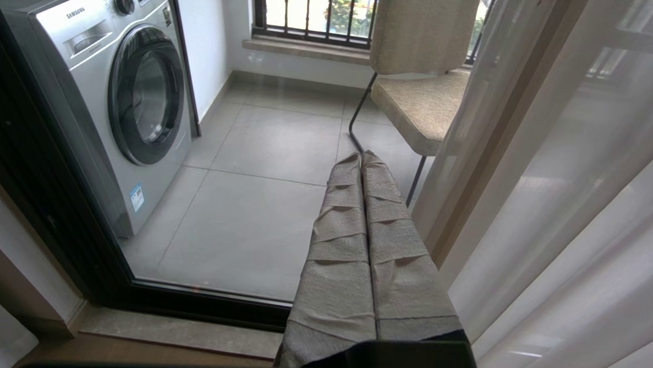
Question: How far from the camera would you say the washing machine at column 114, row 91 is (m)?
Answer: 1.01 meters

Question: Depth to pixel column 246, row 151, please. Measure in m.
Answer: 1.70 meters

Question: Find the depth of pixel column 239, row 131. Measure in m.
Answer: 1.79 meters

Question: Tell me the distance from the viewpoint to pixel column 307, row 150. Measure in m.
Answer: 1.75 meters

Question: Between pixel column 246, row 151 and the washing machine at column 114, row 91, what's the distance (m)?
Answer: 0.74 meters

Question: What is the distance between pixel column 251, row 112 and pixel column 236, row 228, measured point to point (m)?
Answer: 0.75 meters

